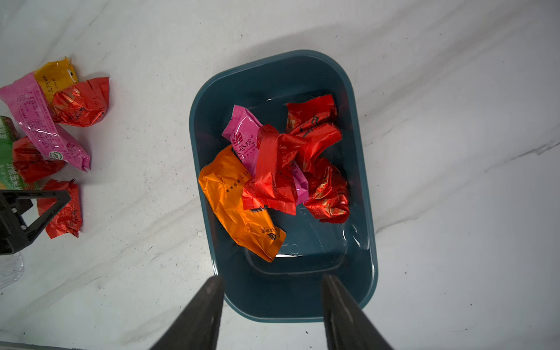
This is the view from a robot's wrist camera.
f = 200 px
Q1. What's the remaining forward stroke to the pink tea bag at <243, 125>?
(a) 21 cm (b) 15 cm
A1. (b) 15 cm

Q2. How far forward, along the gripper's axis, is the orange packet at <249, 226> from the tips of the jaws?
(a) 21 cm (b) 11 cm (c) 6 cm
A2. (b) 11 cm

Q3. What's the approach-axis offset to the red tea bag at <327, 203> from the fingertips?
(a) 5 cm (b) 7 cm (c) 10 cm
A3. (c) 10 cm

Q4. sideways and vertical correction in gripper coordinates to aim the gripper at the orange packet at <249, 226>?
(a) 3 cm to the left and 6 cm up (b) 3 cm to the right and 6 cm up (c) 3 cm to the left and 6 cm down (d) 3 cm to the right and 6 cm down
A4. (c) 3 cm to the left and 6 cm down

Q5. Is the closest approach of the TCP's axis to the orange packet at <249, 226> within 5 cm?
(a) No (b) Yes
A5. (a) No

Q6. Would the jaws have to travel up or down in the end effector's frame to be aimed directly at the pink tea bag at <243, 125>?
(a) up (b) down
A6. (a) up

